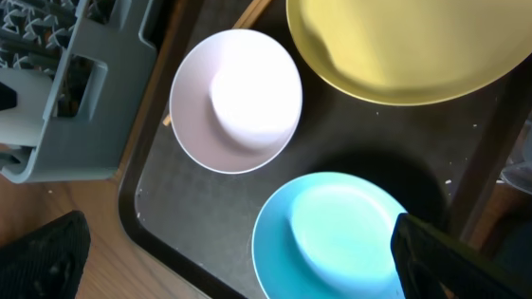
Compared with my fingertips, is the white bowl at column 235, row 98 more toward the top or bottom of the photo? top
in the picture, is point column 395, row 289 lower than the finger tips yes
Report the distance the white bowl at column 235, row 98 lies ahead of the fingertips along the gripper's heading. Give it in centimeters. 21.4
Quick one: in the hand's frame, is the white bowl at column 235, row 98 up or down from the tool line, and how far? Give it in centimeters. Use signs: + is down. 2.9
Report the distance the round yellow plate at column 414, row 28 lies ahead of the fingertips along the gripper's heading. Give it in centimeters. 18.4
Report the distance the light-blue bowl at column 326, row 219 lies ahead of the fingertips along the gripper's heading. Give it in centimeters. 13.3
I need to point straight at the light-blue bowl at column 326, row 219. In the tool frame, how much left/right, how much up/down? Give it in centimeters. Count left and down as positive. -7.6, 10.8
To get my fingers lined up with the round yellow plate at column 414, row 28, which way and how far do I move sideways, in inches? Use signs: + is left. -5.6
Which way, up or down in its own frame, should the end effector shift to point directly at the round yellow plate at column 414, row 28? up
